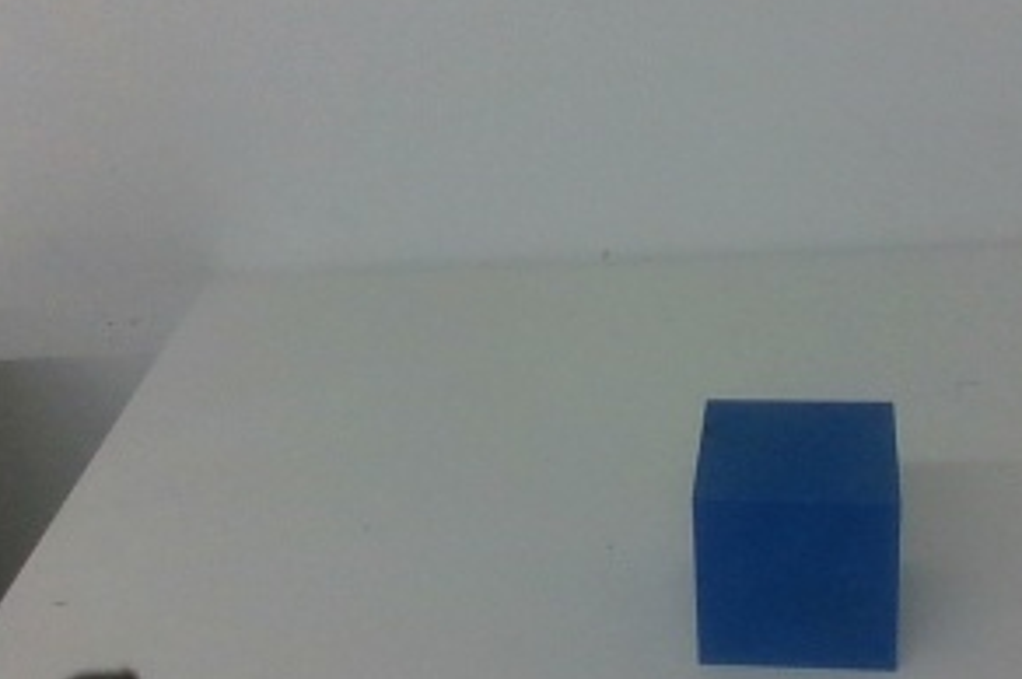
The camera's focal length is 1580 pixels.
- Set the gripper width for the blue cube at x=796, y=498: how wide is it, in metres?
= 0.049
